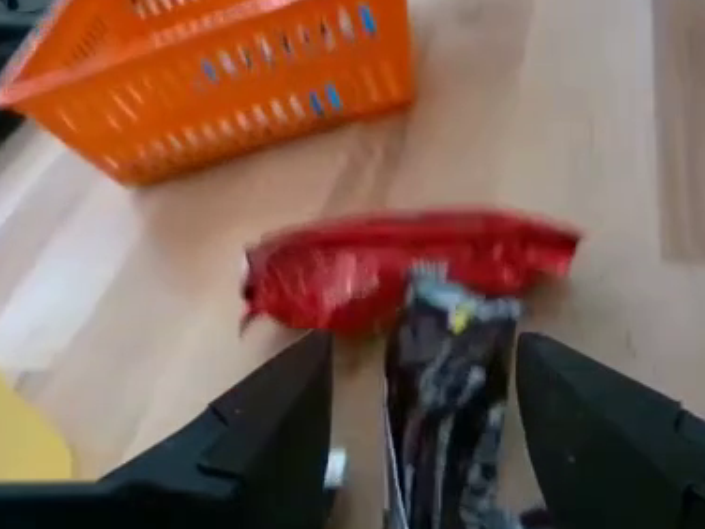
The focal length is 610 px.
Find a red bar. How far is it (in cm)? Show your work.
Pixel: (404, 265)
Edges: (243, 288), (575, 254)
Size in the image = √((575 − 243)² + (288 − 254)²) = 334 px
True size ≈ 8.3 cm
Distance from the camera = focal length × true size ÷ size in the image = 610 × 8.3 ÷ 334 = 15.2 cm
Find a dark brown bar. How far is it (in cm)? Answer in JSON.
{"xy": [443, 406], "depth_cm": 12.1}
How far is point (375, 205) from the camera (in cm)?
19.6
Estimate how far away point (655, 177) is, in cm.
16.7
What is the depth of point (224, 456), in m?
0.062
